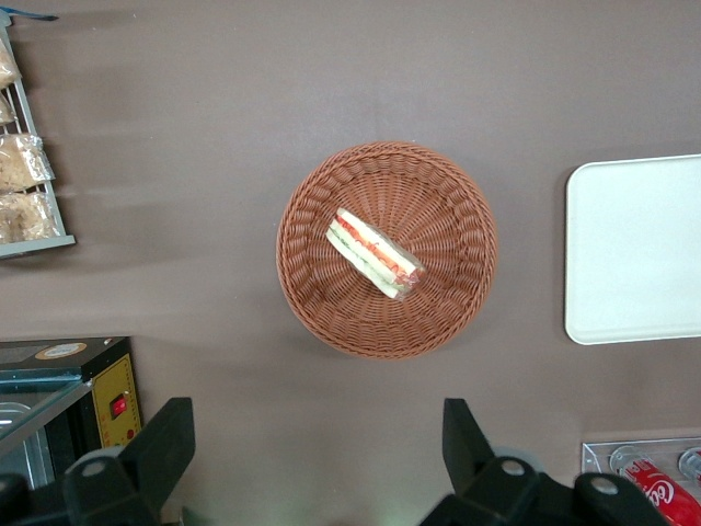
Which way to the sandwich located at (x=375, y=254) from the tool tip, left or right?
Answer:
Right.
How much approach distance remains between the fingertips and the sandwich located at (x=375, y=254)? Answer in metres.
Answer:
0.362m.
